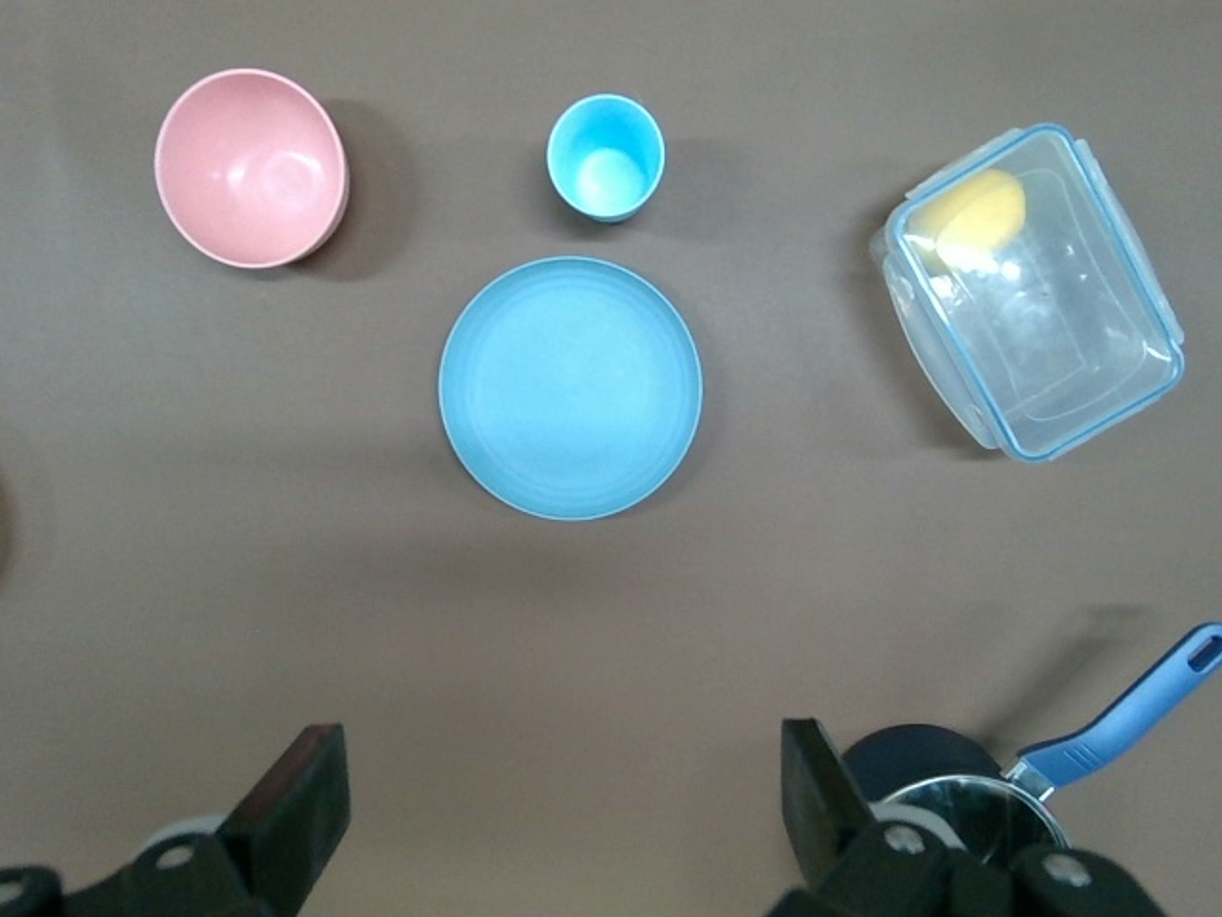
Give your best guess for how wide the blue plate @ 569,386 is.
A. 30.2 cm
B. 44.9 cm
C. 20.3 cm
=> C
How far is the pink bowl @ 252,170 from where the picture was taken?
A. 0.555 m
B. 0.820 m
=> A
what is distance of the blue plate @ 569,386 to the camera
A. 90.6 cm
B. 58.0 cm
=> B
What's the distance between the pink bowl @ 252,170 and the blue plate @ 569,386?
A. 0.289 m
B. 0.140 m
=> A
